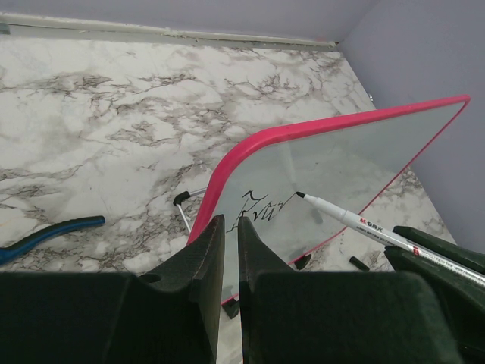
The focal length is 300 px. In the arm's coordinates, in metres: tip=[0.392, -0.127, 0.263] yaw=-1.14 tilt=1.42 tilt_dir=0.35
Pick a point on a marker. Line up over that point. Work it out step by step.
Marker: at (359, 224)
Going straight down, the gripper lands at: (136, 296)
Offset right in the image ≈ 0.094 m
Offset up in the image ≈ 0.018 m
Image right, in the arm's axes = (cos(yaw), sin(yaw)) = (cos(-1.14), sin(-1.14)) = (0.418, -0.909)
Image up, in the arm's axes = (-sin(yaw), cos(yaw)) = (0.909, 0.418)
Move = offset right · image right + offset up · image up = 0.094 · (0.418, -0.909) + 0.018 · (0.909, 0.418) = (0.056, -0.078) m
Target = tip + move = (0.392, -0.127) + (0.056, -0.078) = (0.448, -0.205) m
Length of the move = √(0.056² + (-0.078)²) = 0.096 m
Already lined up (within 0.02 m)? 0.096 ≥ 0.02, so no
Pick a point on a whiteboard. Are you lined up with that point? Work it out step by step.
Whiteboard: at (344, 164)
Going straight down, the gripper lands at: (136, 296)
Offset right in the image ≈ 0.096 m
Offset up in the image ≈ 0.068 m
Image right, in the arm's axes = (cos(yaw), sin(yaw)) = (cos(-1.14), sin(-1.14)) = (0.418, -0.909)
Image up, in the arm's axes = (-sin(yaw), cos(yaw)) = (0.909, 0.418)
Move = offset right · image right + offset up · image up = 0.096 · (0.418, -0.909) + 0.068 · (0.909, 0.418) = (0.102, -0.059) m
Target = tip + move = (0.392, -0.127) + (0.102, -0.059) = (0.494, -0.186) m
Length of the move = √(0.102² + (-0.059)²) = 0.118 m
Lined up (within 0.02 m)? 0.118 ≥ 0.02, so no
